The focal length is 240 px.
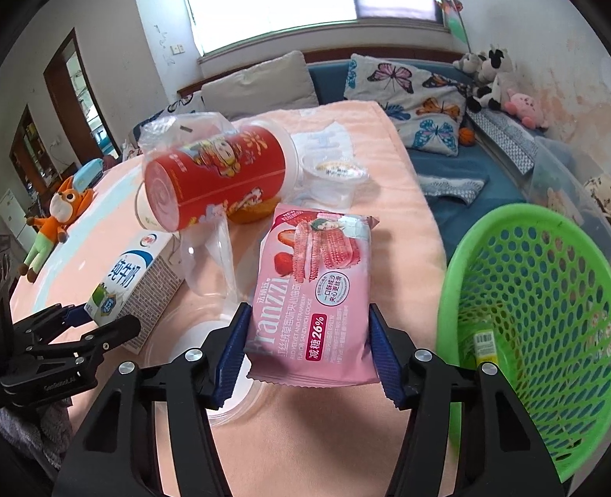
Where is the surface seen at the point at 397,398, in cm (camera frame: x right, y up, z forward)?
(3.0, -5.0, 6.4)

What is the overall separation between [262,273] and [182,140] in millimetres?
191

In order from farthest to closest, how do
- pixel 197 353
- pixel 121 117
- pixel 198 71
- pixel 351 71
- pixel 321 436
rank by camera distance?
pixel 198 71
pixel 121 117
pixel 351 71
pixel 321 436
pixel 197 353

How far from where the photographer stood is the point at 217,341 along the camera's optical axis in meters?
0.086

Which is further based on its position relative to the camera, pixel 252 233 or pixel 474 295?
pixel 474 295

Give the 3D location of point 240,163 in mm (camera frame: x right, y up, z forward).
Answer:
(-49, 63, 166)

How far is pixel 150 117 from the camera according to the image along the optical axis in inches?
45.27

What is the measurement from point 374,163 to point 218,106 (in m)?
1.170

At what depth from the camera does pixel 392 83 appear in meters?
0.841

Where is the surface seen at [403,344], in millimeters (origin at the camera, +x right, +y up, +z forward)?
(38, -37, 82)

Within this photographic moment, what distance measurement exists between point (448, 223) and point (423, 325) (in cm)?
54.4

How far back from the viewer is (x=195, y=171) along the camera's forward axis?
0.141m

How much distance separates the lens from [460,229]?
54.2 cm

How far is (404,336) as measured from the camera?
8.7cm

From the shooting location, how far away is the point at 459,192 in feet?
1.960

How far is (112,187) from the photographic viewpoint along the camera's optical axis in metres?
0.486

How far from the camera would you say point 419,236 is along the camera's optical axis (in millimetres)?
184

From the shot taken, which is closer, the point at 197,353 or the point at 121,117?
the point at 197,353

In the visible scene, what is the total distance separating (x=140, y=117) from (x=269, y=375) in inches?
81.77

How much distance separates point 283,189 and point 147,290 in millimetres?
152

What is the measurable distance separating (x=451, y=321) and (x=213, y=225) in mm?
170

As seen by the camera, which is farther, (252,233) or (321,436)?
(252,233)

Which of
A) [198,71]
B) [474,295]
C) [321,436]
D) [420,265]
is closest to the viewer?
[321,436]
